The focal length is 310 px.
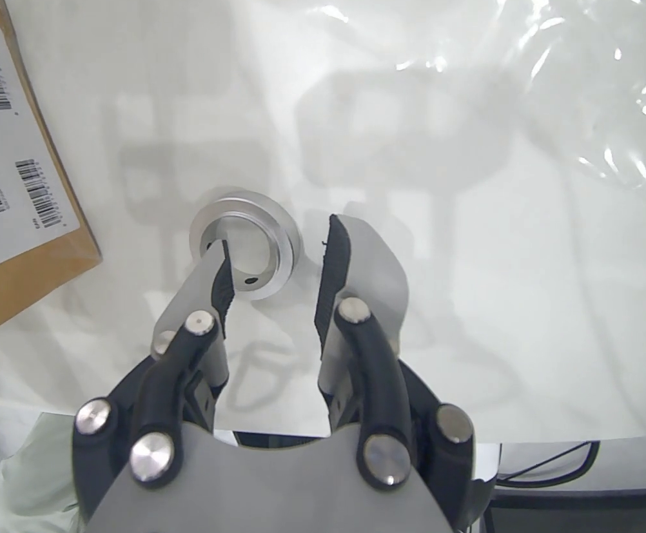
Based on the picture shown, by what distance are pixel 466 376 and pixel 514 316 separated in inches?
1.49

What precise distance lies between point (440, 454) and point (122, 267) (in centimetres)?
17.8

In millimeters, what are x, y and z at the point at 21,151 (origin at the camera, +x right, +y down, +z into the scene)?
(-143, -54, 119)

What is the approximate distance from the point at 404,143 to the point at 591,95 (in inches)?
2.29

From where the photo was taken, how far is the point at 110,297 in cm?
18.1

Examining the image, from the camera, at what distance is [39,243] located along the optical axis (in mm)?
128

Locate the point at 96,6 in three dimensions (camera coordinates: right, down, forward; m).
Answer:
(-0.092, -0.107, 0.103)

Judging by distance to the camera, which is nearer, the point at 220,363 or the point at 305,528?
the point at 305,528

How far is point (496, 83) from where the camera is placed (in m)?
0.10

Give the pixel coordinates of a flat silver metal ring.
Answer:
(247, 254)

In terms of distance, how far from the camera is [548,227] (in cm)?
11.8

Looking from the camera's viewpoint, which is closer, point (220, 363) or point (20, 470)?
point (220, 363)

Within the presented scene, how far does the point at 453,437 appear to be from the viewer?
73mm

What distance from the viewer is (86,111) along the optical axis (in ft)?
0.41

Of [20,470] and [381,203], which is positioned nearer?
[381,203]

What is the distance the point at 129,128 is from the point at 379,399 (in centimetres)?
14.8

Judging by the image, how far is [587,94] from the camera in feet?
0.32

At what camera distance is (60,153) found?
138 mm
